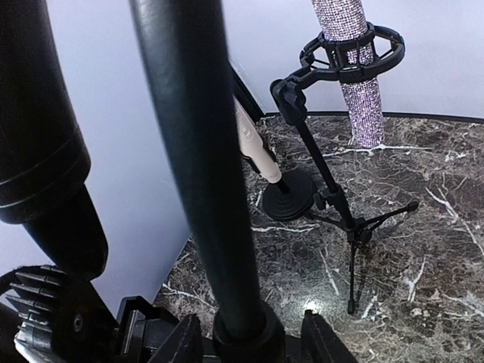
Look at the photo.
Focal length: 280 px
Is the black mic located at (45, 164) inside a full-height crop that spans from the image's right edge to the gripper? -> no
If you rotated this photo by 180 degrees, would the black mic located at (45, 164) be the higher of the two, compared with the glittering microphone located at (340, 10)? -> yes
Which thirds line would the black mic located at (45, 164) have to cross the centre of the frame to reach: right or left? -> right
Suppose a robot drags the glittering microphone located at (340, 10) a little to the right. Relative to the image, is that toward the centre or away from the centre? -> away from the centre
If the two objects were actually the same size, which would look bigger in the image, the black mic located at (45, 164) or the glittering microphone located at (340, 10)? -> the black mic
